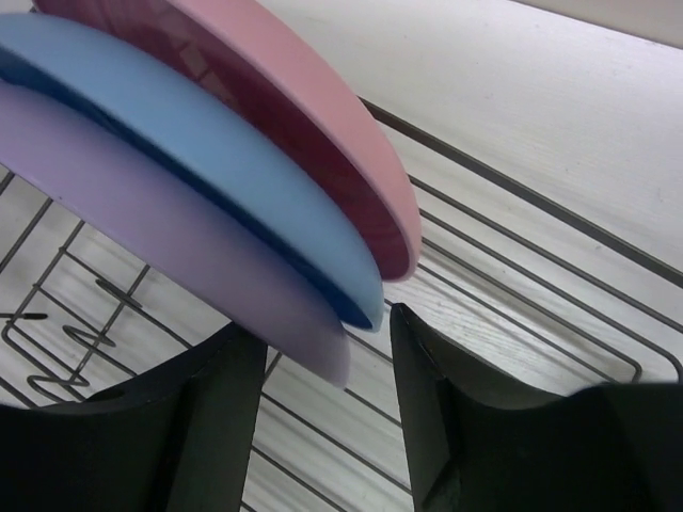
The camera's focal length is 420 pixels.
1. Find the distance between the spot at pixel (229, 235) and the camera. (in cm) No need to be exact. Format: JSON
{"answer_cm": 11}
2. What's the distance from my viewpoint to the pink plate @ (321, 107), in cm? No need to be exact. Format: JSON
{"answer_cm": 12}
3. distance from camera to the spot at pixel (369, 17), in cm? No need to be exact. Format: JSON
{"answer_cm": 33}
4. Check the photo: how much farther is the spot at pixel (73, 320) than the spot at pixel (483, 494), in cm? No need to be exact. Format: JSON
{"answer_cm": 25}
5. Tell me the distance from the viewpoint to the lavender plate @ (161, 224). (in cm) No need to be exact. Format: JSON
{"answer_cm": 10}
